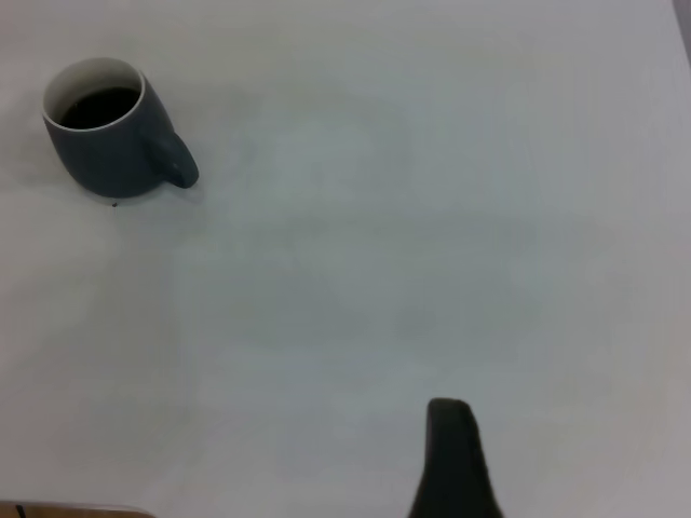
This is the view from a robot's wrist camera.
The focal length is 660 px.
From the camera's point of view, is the surface at [15, 125] or the cup seen at [109, 140] farther away?
Answer:
The surface at [15, 125], it's more distant.
From the camera's point of view, is the surface at [651, 135] or the surface at [498, 437] farther away?
Answer:
The surface at [651, 135], it's more distant.
From the camera's point of view, is the surface at [536, 453] or the surface at [574, 196] farther away?
Answer:
The surface at [574, 196], it's more distant.
From the camera's point of view, is the surface at [238, 316] or the surface at [527, 96] farther away?
Answer:
The surface at [527, 96], it's more distant.
Distance of the surface at [574, 196] relative to the surface at [15, 125]?
Answer:
The distance is about 50.6cm.
